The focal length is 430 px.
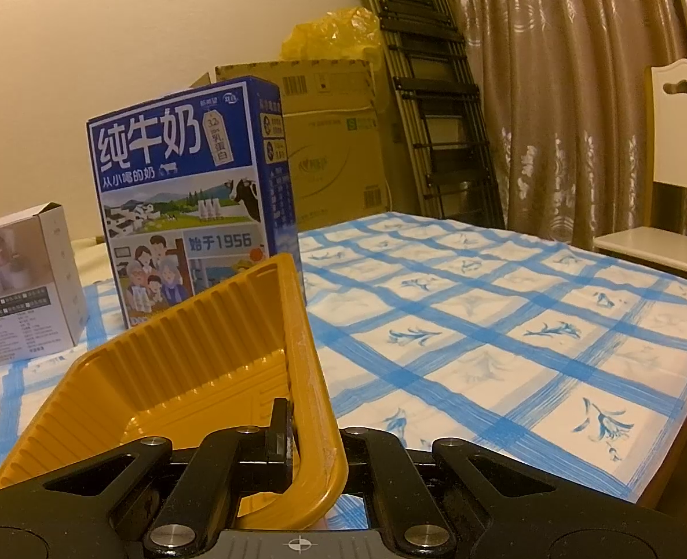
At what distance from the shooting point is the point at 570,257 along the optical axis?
62.5 cm

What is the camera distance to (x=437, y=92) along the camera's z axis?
1.581 m

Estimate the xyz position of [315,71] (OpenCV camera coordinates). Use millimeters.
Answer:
(-53, -472, 899)

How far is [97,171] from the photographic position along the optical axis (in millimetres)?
450

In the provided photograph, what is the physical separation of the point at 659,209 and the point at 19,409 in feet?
5.186

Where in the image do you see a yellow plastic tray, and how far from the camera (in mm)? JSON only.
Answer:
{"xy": [185, 370], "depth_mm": 327}

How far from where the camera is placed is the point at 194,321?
12.84 inches

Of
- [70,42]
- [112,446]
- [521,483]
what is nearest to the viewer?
[521,483]

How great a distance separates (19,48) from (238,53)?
730mm

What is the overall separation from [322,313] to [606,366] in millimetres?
321

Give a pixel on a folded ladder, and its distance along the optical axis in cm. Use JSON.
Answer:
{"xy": [428, 80], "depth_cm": 153.5}

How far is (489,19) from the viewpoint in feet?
4.898

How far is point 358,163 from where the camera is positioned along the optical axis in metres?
1.017

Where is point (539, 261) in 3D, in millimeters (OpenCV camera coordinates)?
(307, -31, 628)

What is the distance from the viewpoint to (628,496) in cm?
19.2

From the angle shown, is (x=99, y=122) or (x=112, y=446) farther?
(x=99, y=122)

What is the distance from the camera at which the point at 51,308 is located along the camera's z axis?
0.449 meters

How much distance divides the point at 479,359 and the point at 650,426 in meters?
0.170
